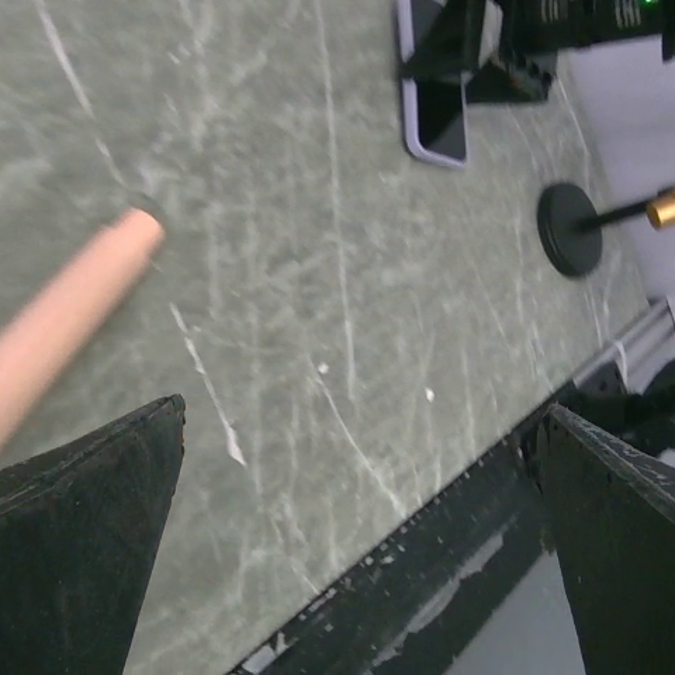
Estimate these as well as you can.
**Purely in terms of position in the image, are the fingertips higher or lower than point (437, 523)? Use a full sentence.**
The fingertips are higher in the image.

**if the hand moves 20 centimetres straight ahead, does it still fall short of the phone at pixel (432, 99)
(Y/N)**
Y

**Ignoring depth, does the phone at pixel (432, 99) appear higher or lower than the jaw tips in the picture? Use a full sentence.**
In the picture, the phone at pixel (432, 99) appears higher than the jaw tips.

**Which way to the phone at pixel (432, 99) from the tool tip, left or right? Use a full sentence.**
The side of the gripper that the phone at pixel (432, 99) is on is the right.

